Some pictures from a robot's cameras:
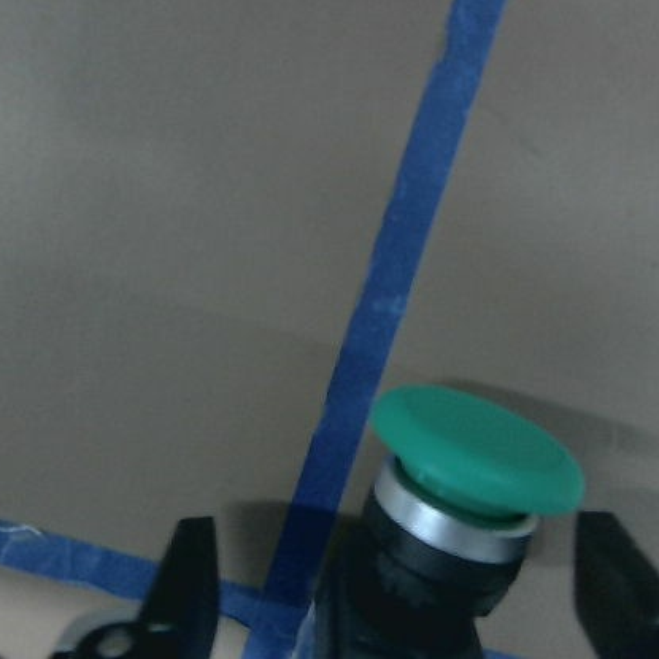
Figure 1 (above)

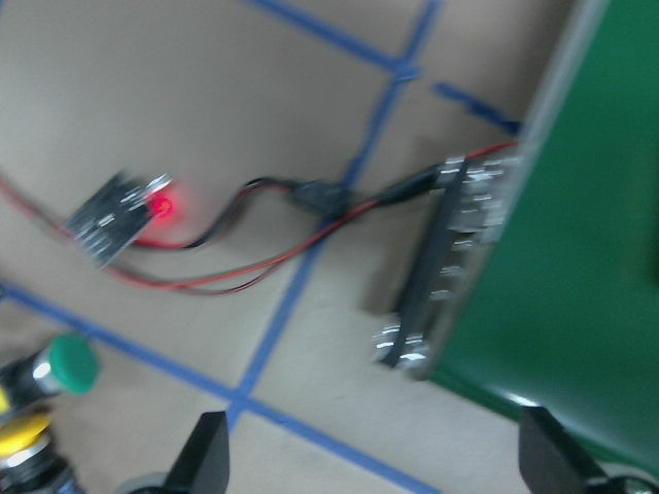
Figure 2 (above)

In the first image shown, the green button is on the right.
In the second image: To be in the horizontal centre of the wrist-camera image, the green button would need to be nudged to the right.
